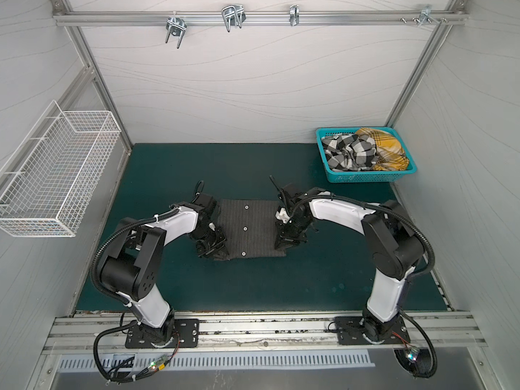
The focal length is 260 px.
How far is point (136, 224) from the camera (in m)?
0.506
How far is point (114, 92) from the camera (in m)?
1.058
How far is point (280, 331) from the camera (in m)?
0.768
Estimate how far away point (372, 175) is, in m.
1.050
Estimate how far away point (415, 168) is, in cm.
103.6
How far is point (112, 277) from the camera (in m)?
0.470
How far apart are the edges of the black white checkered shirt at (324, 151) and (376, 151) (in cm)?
19.9
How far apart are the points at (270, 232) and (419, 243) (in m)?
0.486
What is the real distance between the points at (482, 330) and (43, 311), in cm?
124.2
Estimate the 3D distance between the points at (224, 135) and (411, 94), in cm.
79.1
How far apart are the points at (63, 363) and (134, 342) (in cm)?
18.3
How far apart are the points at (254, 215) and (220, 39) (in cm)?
62.7
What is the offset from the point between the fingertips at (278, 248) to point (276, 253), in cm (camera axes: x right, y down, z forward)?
-1.0, 0.7, -2.8
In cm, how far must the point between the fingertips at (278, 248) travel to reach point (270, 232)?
6.1
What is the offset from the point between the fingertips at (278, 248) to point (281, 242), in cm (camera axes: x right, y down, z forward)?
0.0, -4.4, -8.2
